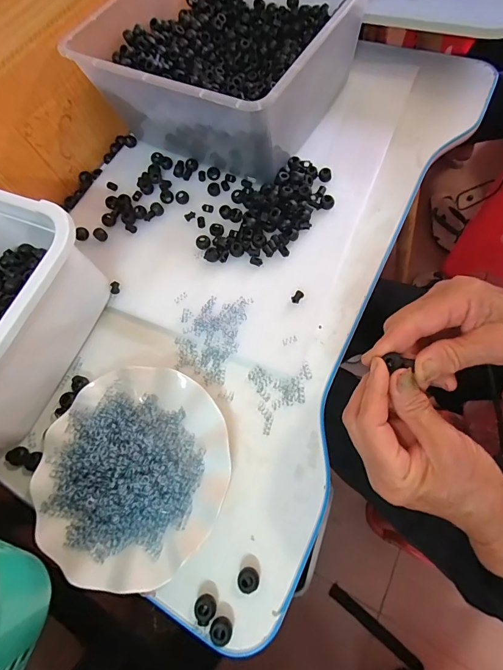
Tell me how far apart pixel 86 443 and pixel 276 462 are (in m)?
0.178

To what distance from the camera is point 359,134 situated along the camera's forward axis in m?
0.485

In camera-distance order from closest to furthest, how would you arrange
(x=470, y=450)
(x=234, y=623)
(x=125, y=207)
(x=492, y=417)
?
1. (x=470, y=450)
2. (x=234, y=623)
3. (x=492, y=417)
4. (x=125, y=207)

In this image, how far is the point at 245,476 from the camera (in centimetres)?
36.4

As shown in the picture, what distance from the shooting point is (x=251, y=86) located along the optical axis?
1.580 feet

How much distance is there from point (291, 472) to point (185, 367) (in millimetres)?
153

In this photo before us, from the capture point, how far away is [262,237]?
44.0 centimetres

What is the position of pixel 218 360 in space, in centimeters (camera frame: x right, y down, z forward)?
(-3.4, 2.6, 40.9)

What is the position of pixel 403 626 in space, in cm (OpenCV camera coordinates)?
(32.7, 61.4, 83.7)

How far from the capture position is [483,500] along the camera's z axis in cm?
23.9

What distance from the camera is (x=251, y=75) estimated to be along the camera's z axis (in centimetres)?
50.3

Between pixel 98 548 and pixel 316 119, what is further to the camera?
pixel 316 119

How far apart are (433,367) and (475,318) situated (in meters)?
0.046

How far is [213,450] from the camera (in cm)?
36.1

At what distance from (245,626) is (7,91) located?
589mm

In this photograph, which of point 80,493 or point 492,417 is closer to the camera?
point 80,493

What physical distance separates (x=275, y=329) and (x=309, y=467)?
0.141 m

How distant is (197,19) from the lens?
511mm

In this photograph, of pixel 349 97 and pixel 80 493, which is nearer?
pixel 80 493

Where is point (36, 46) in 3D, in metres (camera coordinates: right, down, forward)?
(-0.249, -0.338, 0.414)

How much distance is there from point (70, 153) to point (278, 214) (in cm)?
31.8

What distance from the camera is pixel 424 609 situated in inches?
33.42

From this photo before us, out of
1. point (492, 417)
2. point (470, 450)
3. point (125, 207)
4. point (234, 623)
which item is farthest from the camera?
point (125, 207)
